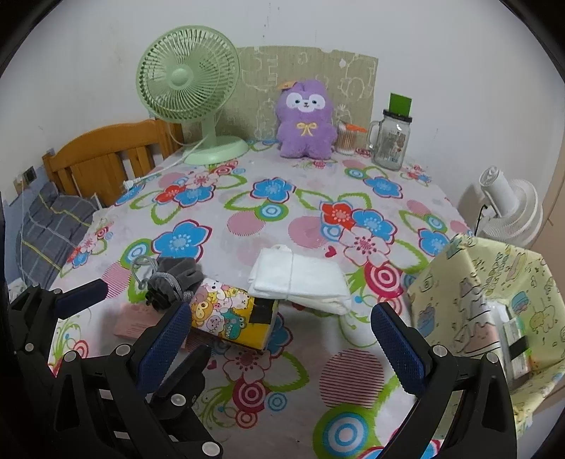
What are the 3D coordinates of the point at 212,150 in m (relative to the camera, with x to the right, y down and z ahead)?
(-0.159, -0.214, 0.462)

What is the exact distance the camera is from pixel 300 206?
1.070 feet

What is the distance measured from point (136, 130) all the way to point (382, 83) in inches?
29.63

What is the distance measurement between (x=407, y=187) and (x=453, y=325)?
1.184ft

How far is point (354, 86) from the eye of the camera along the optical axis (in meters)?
0.45

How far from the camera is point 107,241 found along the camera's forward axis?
266 mm

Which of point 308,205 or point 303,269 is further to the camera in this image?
point 308,205

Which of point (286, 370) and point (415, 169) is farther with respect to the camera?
point (415, 169)

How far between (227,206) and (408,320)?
0.950ft

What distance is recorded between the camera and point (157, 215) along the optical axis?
0.31 meters

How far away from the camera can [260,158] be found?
18.53 inches

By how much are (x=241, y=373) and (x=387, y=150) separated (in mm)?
503

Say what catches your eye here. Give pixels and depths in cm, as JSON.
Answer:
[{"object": "folded white cloth", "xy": [299, 278], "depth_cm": 17.9}, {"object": "grey drawstring pouch", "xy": [173, 278], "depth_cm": 18.3}, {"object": "yellow cartoon tissue pack", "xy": [230, 313], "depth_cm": 17.2}, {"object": "green lid", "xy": [400, 105], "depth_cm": 35.4}, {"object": "green desk fan", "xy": [189, 88], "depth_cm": 30.0}, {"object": "purple plush", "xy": [305, 120], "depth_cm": 42.4}]

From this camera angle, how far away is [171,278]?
0.18m

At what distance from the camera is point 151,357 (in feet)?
0.21

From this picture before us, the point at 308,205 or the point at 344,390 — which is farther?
the point at 308,205

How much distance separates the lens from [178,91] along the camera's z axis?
30.0 cm

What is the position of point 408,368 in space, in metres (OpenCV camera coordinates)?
(0.050, 0.049, 0.064)
